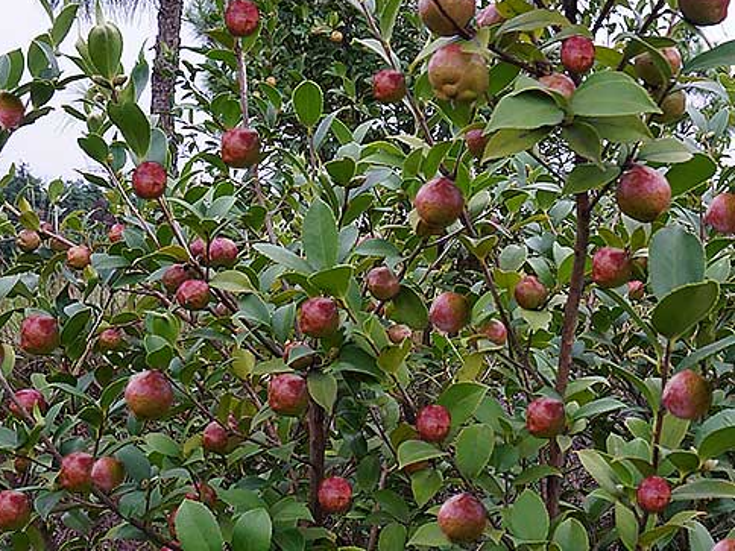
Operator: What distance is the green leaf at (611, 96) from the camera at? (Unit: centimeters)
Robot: 87.4 cm.
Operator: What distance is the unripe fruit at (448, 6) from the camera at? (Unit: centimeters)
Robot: 92.2 cm.
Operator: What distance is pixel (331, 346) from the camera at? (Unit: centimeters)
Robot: 108.1 cm.
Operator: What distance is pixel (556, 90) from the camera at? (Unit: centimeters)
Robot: 88.4 cm.
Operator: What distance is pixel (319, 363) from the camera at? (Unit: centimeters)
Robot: 109.7 cm.
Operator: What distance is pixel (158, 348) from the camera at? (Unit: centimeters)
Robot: 114.8 cm.
